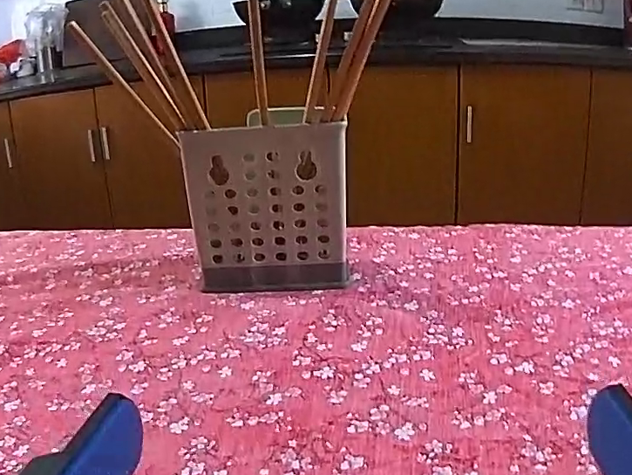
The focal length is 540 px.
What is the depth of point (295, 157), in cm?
41.1
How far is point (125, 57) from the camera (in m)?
1.95
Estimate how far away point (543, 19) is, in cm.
195.6
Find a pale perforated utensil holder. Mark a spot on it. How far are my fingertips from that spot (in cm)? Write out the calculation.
Where the fingertips would meet: pixel (371, 389), depth ~ 12.9 cm
Pale perforated utensil holder: pixel (268, 195), depth ~ 42.3 cm
Forward = object depth - fingertip depth = 42.3 - 12.9 = 29.4 cm
Right of the fingertips ~ -7.9 cm
Down from the fingertips ~ -7.3 cm
Total distance = sqrt(forward**2 + right**2 + down**2) = sqrt(29.4**2 + (-7.9)**2 + (-7.3)**2) = 31.3 cm
